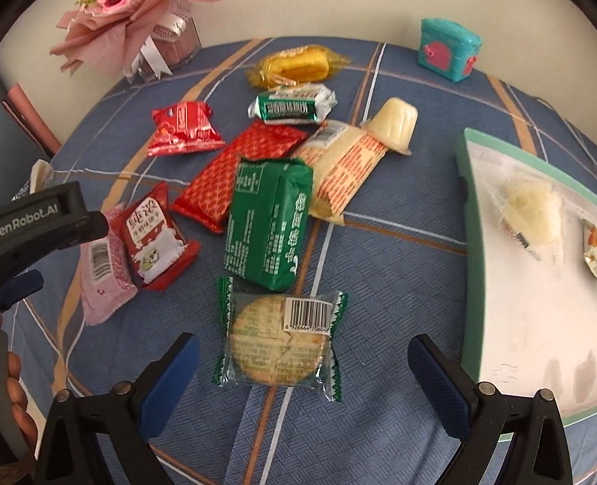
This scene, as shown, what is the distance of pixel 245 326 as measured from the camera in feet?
0.42

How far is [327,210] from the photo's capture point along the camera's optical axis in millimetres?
149

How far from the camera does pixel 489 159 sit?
0.18 metres

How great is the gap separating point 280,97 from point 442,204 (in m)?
0.16

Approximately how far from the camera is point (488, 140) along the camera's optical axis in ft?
0.53

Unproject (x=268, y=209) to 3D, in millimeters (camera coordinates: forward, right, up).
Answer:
(134, -16, 18)

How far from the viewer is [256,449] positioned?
0.11 m

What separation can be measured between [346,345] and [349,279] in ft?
0.14

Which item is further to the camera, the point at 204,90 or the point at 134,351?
the point at 204,90

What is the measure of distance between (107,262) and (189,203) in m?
0.08

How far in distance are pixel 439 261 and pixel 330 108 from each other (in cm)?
16.8

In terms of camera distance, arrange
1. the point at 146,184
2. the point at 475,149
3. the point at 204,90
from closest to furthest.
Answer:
1. the point at 475,149
2. the point at 146,184
3. the point at 204,90

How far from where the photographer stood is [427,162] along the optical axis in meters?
0.19

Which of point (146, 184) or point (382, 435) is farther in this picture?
point (146, 184)

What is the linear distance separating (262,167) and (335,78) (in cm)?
20.6

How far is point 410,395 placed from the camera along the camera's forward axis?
116 millimetres

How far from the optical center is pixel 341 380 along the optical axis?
12.8 centimetres

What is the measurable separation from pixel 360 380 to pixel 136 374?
15.9 centimetres

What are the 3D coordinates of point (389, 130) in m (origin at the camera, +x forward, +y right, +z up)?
(0.172, 0.070, 0.088)

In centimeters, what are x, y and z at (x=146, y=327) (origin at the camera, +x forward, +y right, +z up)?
(15.3, -11.4, -6.1)

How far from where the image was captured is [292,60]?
0.22 meters

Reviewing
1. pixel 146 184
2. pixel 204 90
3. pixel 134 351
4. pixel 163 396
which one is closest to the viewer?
pixel 163 396
